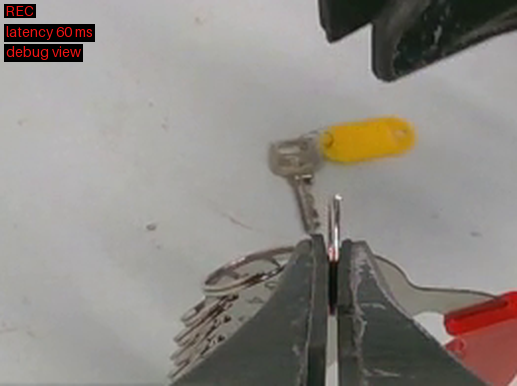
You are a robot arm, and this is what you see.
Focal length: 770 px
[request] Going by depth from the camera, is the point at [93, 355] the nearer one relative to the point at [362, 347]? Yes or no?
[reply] no
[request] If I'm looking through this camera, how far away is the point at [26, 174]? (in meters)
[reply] 0.36 m
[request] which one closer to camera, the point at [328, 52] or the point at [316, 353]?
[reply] the point at [316, 353]
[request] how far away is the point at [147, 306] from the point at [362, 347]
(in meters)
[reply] 0.24 m
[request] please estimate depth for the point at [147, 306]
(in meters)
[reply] 0.32 m
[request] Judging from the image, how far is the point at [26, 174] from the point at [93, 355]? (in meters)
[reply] 0.10 m
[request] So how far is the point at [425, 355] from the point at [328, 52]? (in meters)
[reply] 0.33 m
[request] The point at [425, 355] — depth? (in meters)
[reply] 0.09 m
